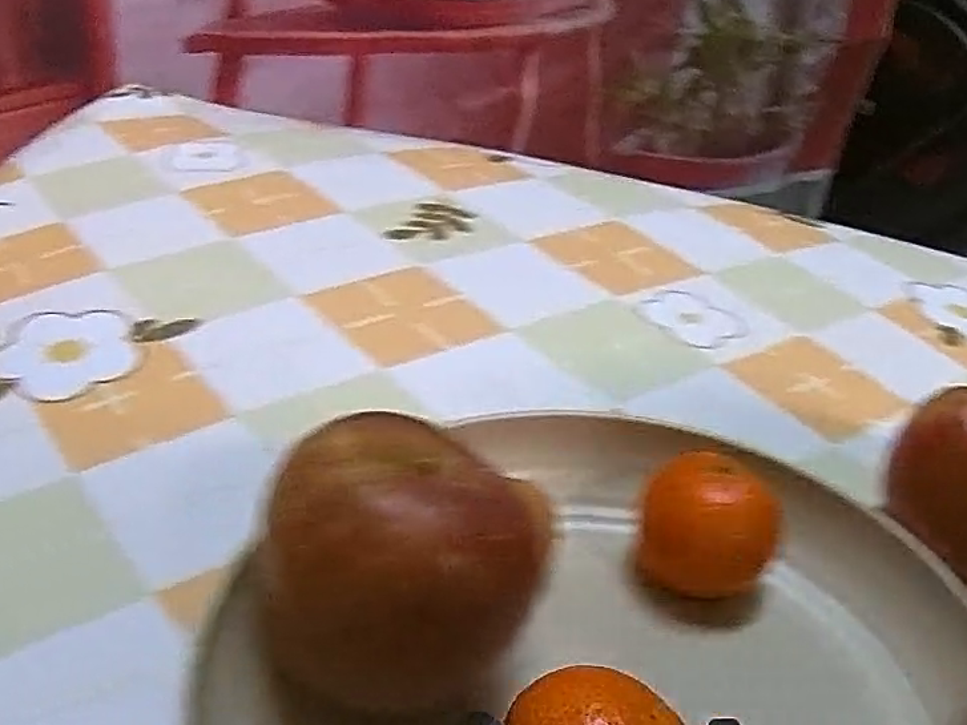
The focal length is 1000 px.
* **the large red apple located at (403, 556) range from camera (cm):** 19.1
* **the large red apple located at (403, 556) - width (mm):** 59
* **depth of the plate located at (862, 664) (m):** 0.262
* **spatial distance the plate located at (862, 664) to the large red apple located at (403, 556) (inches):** 5.3
